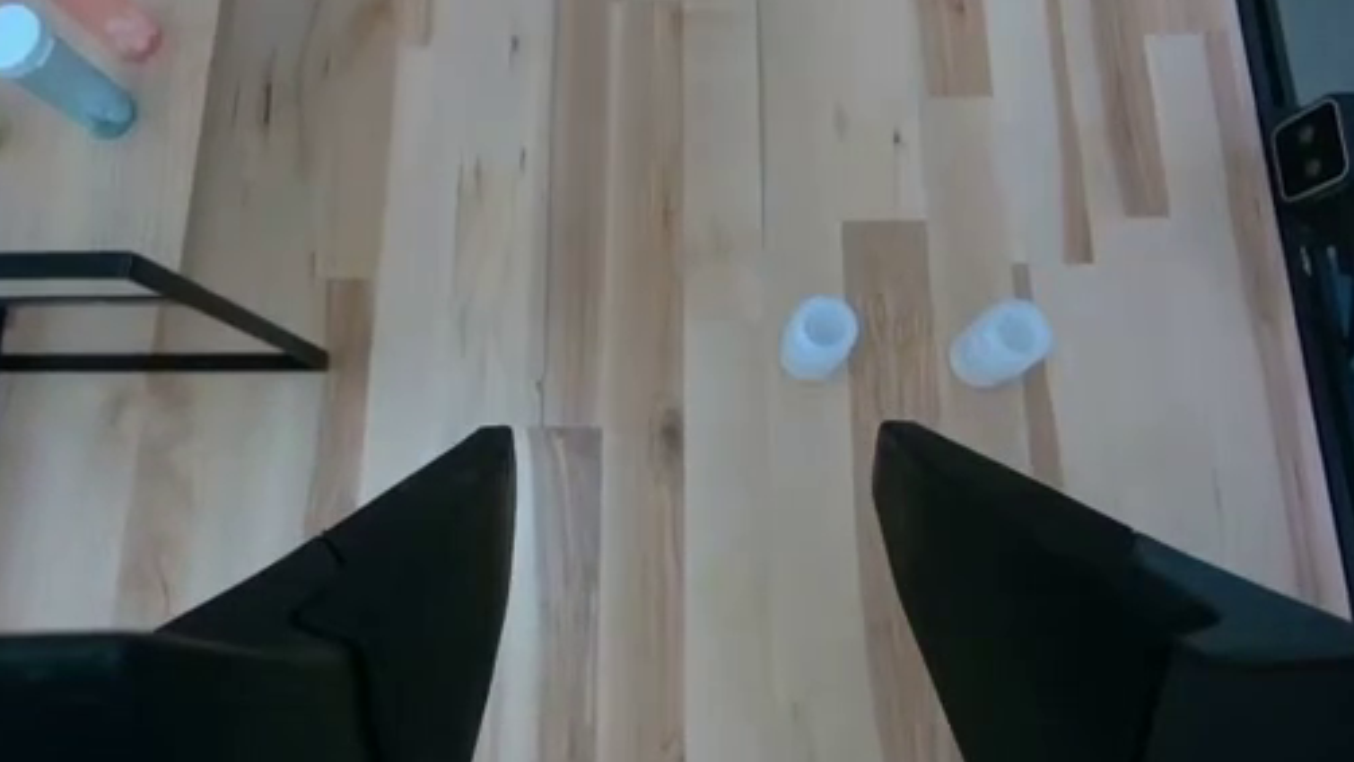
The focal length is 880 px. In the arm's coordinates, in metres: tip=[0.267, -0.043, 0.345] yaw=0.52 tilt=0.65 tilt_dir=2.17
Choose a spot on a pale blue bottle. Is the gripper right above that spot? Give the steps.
Pale blue bottle: pixel (22, 52)
Going straight down, the gripper lands at: (683, 554)
Error right in the picture: about -0.235 m
Error up in the picture: about 0.170 m
Picture right, in the arm's axes = (cos(yaw), sin(yaw)) = (cos(0.52), sin(0.52)) = (0.868, 0.497)
Picture up, in the arm's axes = (-sin(yaw), cos(yaw)) = (-0.497, 0.868)
Move = error right * picture right + error up * picture up = -0.235 * (0.868, 0.497) + 0.170 * (-0.497, 0.868) = (-0.288, 0.031) m
Goal = tip + move = (0.267, -0.043) + (-0.288, 0.031) = (-0.021, -0.012) m
Distance to move = sqrt((-0.288)^2 + 0.031^2) = 0.290 m
Lined up (within 0.02 m)? 0.290 >= 0.02, so no
